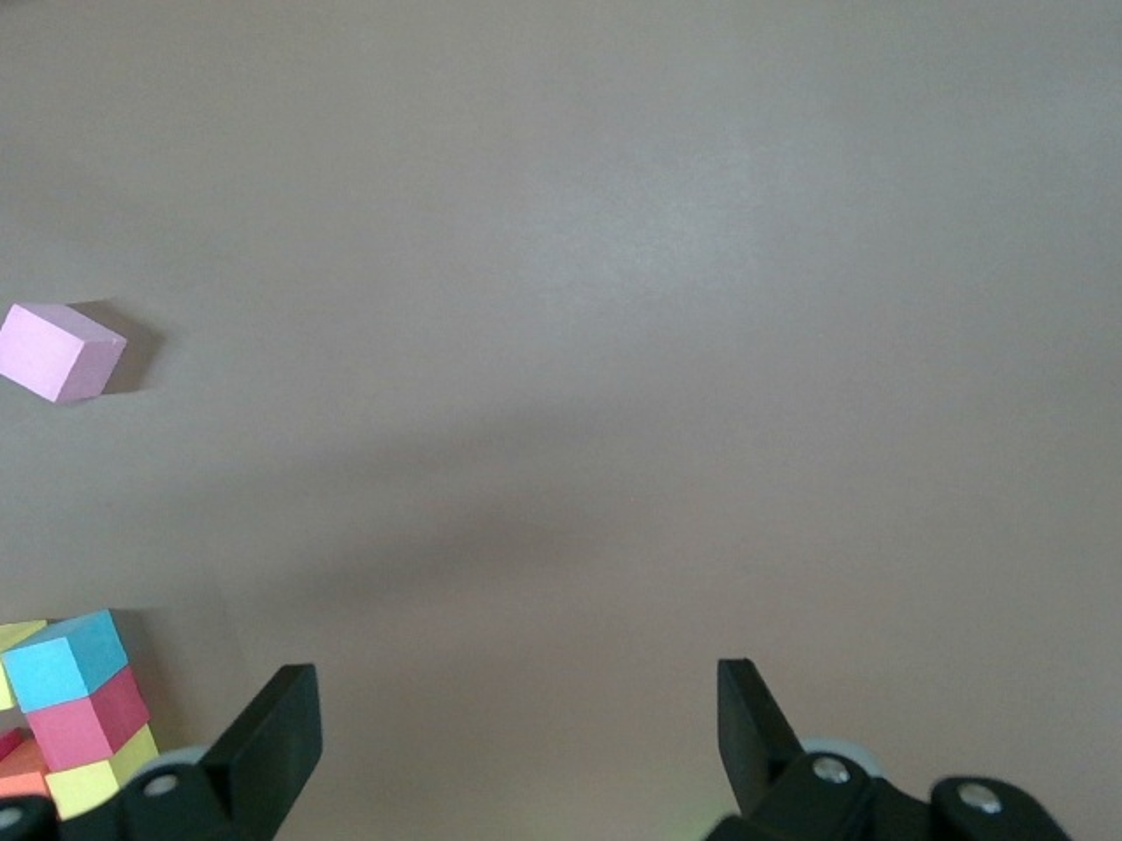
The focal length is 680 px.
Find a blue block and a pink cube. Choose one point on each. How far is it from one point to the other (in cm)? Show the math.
Blue block: at (67, 661), depth: about 59.6 cm
Pink cube: at (60, 354), depth: about 54.9 cm
Gap in the image plane: about 26.9 cm
Depth gap = 59.6 - 54.9 = 4.7 cm
Straight-line distance = sqrt(gap in the image plane^2 + depth gap^2) = sqrt(26.9^2 + 4.7^2) = 27.3 cm
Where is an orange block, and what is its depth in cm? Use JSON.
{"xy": [28, 780], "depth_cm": 60.7}
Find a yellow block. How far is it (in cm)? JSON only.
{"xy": [83, 787], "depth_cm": 61.3}
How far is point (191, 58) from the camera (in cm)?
57.6
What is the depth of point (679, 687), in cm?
66.5
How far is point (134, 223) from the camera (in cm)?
59.5
